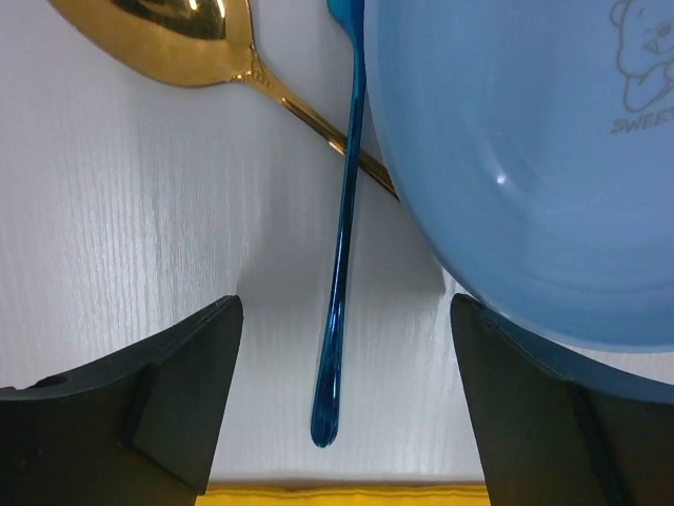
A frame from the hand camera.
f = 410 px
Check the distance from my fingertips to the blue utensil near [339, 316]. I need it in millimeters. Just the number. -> 9
